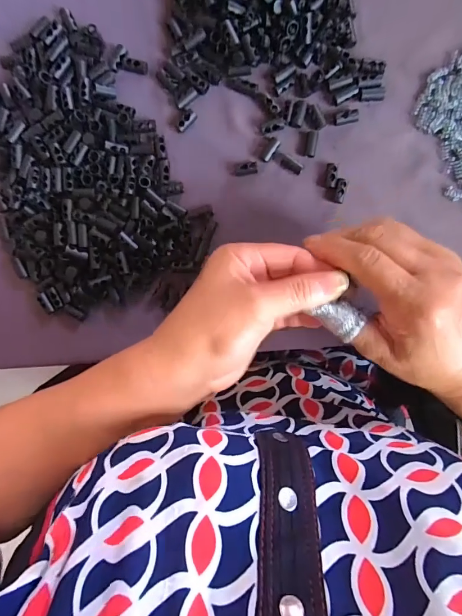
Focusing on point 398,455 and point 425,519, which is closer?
point 425,519

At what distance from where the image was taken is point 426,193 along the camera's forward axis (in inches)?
11.26

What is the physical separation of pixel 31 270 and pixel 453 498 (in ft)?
1.08

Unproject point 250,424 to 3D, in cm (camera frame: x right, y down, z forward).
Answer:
(1.4, 8.0, 24.5)

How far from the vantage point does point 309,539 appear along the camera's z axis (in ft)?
0.55

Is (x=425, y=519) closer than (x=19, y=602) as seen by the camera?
No

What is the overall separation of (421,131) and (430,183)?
0.04 meters

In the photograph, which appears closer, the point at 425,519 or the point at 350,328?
the point at 425,519

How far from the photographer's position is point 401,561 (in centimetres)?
16.4

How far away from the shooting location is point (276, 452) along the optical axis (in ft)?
0.66

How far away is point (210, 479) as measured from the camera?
0.18 meters

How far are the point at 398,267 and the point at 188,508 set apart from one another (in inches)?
6.47

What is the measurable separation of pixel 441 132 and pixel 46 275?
333 mm

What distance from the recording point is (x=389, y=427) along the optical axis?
248 mm

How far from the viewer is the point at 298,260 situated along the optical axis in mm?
226

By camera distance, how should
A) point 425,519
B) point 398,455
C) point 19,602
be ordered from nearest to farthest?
point 19,602, point 425,519, point 398,455

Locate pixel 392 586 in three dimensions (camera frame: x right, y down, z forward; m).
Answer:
(0.071, 0.123, 0.158)

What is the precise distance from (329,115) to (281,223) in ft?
0.30

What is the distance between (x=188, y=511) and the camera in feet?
0.55

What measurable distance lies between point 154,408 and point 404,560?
0.473 feet

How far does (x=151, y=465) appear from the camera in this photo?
0.18m

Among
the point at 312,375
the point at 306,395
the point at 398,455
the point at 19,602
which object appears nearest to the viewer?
the point at 19,602

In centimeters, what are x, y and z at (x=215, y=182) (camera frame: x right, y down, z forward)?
(-1.3, -10.2, 29.2)
